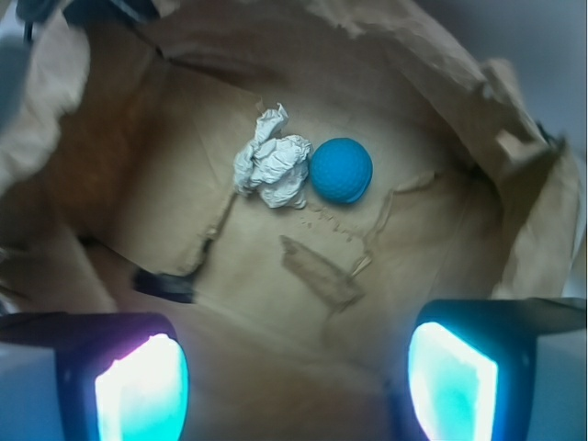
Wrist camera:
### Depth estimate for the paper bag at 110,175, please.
roughly 23.0 cm

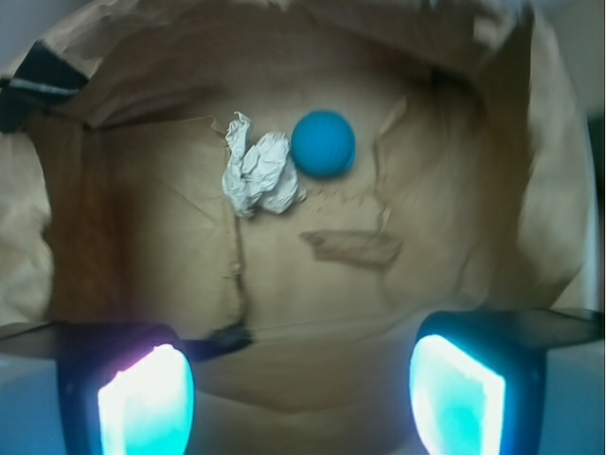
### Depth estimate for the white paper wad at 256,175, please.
roughly 17.3 cm

